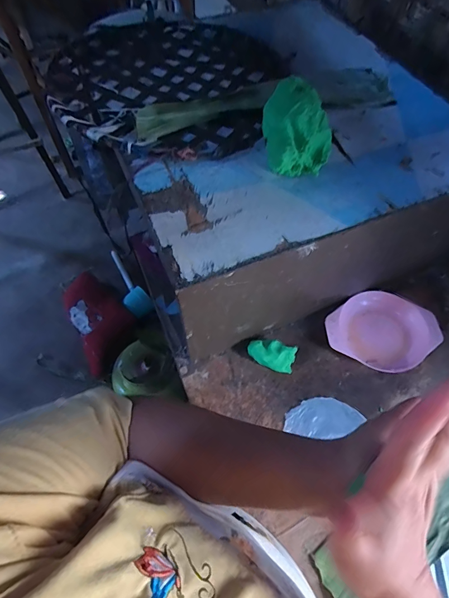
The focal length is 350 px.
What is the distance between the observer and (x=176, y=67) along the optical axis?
604 mm

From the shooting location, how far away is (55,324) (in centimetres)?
141.5

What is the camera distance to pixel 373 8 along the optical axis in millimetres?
841

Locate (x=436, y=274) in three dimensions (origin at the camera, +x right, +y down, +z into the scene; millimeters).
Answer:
(408, -47, 680)

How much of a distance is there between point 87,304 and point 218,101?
99.4 cm

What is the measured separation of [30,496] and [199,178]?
1.306 feet

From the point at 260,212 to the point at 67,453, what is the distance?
1.098ft

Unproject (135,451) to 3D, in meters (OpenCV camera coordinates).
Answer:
(-0.069, 0.118, 0.276)

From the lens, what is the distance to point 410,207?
1.492 ft

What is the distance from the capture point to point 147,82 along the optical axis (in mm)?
572

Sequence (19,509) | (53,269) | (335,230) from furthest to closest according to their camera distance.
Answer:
(53,269) > (335,230) > (19,509)

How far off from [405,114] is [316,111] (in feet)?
0.641

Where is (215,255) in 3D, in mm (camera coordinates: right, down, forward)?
(-11, -50, 409)

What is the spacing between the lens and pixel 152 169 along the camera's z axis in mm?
469

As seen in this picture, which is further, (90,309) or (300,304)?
(90,309)

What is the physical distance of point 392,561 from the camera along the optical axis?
0.190 m

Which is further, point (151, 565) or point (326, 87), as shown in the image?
point (326, 87)

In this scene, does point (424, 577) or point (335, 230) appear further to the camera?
point (335, 230)

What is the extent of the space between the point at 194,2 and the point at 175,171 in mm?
1342

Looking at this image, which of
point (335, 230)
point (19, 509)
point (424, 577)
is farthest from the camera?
point (335, 230)

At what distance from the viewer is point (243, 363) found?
0.595m

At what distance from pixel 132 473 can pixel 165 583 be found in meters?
0.078

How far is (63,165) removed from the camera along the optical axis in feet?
5.819
